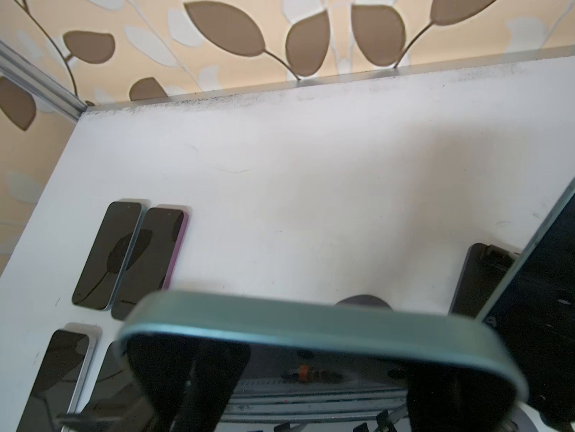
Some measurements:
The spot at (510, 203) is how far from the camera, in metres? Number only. 0.249
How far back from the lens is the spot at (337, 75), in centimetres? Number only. 38.9
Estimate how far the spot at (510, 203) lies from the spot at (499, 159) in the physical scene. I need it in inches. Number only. 2.1
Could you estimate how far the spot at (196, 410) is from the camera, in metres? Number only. 0.070
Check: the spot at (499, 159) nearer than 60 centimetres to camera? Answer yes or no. Yes
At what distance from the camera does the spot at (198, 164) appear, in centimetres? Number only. 40.1
